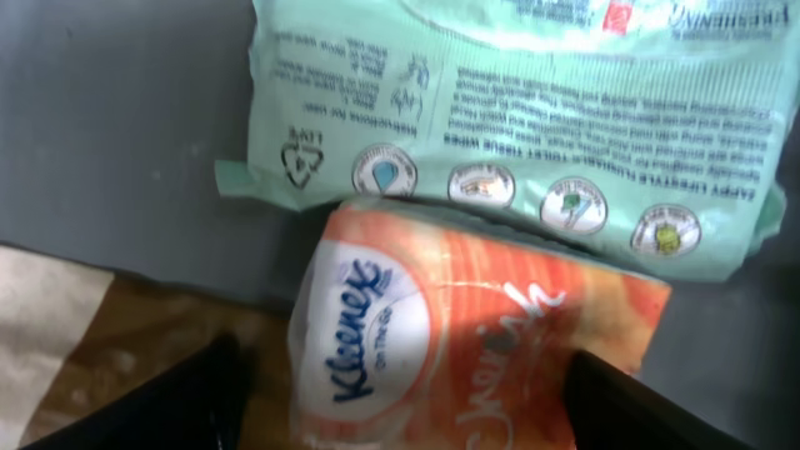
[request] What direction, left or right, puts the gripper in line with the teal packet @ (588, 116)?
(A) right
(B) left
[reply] (A) right
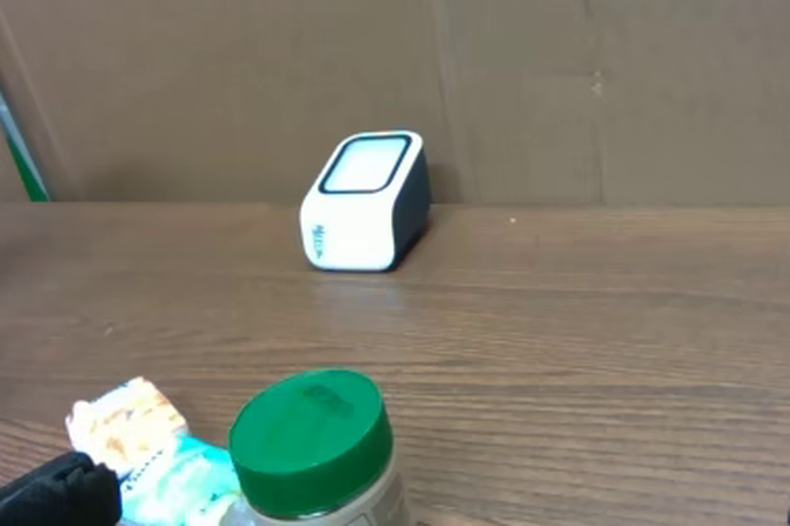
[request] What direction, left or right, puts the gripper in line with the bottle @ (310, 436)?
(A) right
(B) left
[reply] (B) left
